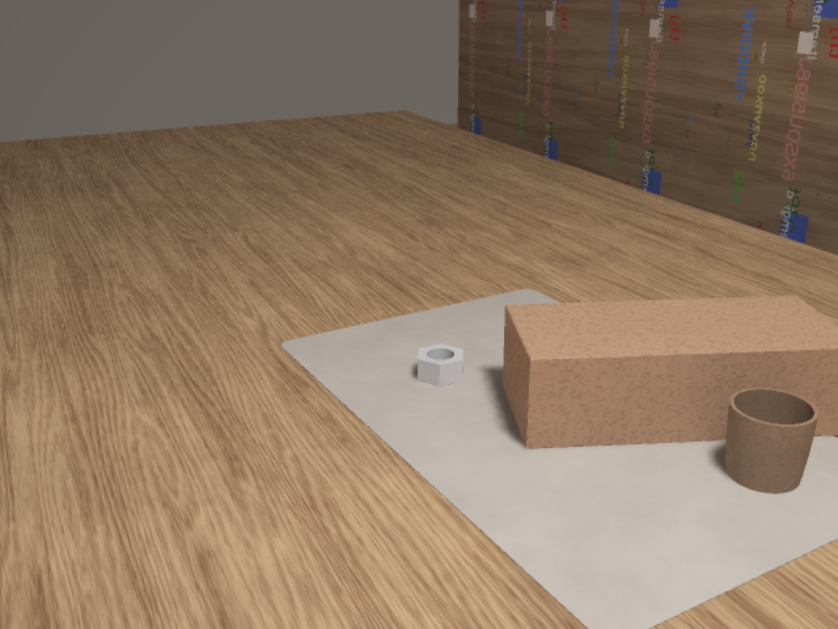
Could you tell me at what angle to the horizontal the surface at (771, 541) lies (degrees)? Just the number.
0

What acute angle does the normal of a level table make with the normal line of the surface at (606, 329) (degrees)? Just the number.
0

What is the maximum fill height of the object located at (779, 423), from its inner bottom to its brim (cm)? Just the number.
4

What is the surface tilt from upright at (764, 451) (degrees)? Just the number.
3

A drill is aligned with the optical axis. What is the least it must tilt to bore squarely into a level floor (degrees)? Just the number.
68

